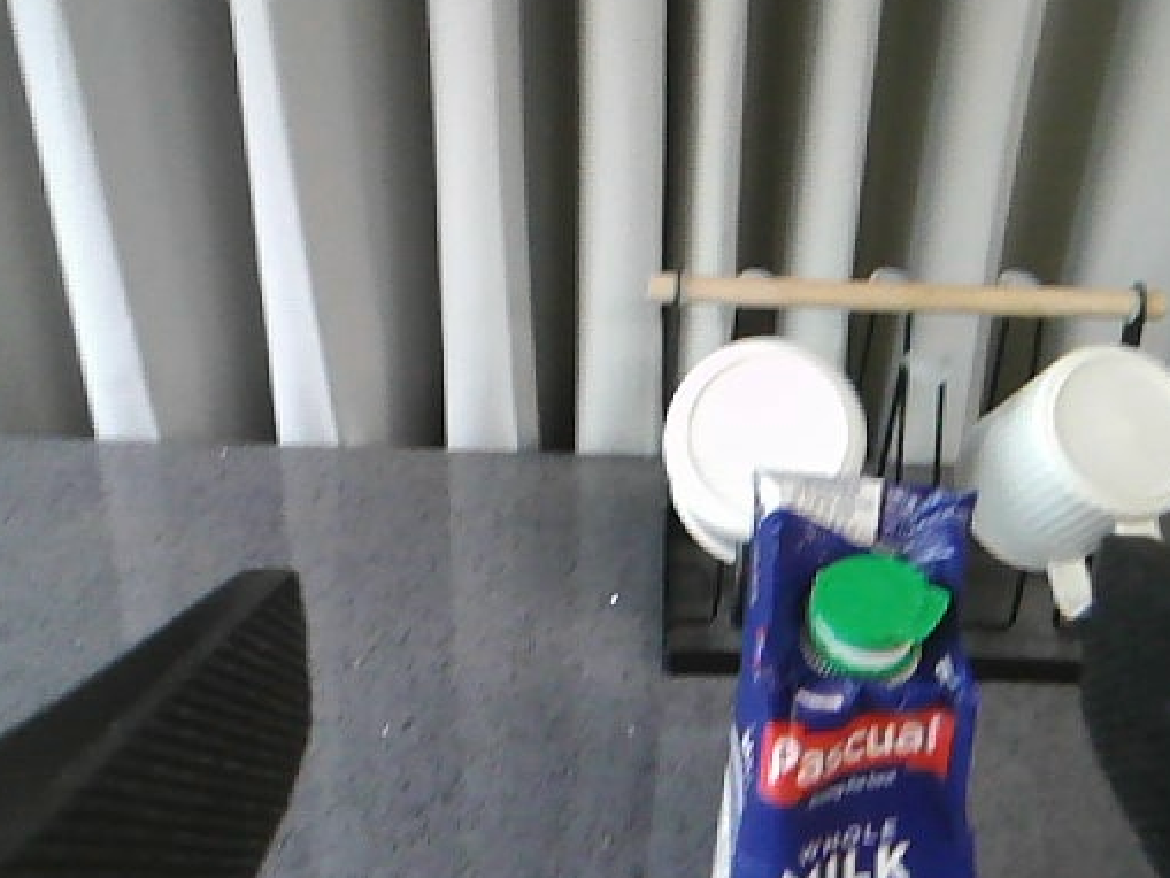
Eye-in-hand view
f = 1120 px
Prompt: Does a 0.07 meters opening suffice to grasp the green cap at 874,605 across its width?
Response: yep

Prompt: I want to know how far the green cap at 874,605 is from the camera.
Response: That's 28.8 centimeters.

